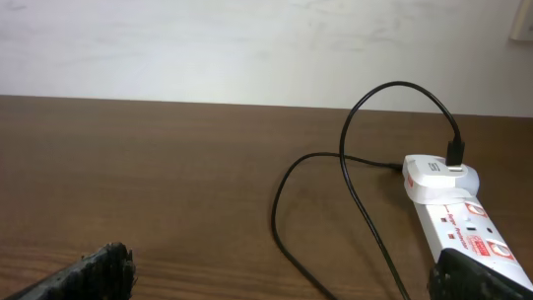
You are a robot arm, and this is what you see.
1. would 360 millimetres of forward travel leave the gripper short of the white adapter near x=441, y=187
nope
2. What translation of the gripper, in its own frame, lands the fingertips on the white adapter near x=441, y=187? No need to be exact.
It's 161 millimetres right, 106 millimetres down and 210 millimetres forward.
